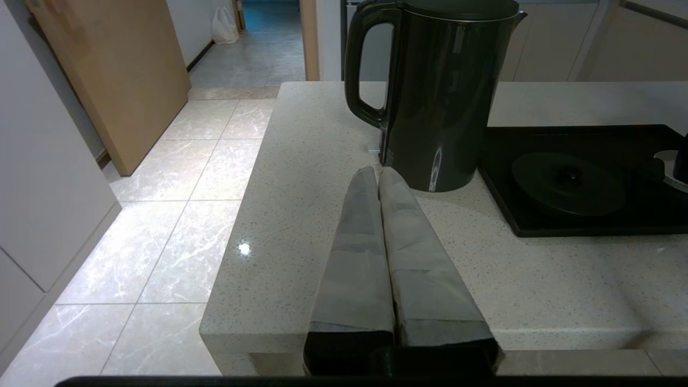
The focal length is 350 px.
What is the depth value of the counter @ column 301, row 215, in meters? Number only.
0.446
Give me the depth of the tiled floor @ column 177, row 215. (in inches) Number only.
68.6
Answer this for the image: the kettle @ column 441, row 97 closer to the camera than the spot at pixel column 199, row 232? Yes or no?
Yes
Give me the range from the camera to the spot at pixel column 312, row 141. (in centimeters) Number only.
58.5
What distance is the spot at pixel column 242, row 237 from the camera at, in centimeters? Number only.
41.5
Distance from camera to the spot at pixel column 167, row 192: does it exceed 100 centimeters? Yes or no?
Yes
